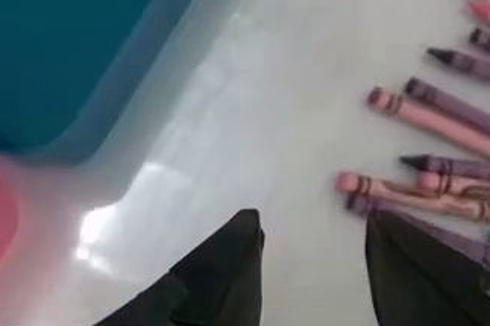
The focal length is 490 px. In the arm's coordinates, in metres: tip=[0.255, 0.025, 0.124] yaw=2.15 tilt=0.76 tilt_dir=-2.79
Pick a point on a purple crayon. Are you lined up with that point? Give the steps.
Purple crayon: at (431, 96)
Where the gripper would land if lowered vertically: (240, 291)
Error right in the image ≈ 0.095 m
Error up in the image ≈ 0.097 m
Image right, in the arm's axes = (cos(yaw), sin(yaw)) = (cos(2.15), sin(2.15)) = (-0.547, 0.837)
Image up, in the arm's axes = (-sin(yaw), cos(yaw)) = (-0.837, -0.547)
Move = error right × image right + error up × image up = 0.095 × (-0.547, 0.837) + 0.097 × (-0.837, -0.547) = (-0.133, 0.026) m
Goal = tip + move = (0.255, 0.025) + (-0.133, 0.026) = (0.122, 0.051) m
Length of the move = √((-0.133)² + 0.026²) = 0.136 m
Lined up (within 0.02 m)? 0.136 ≥ 0.02, so no
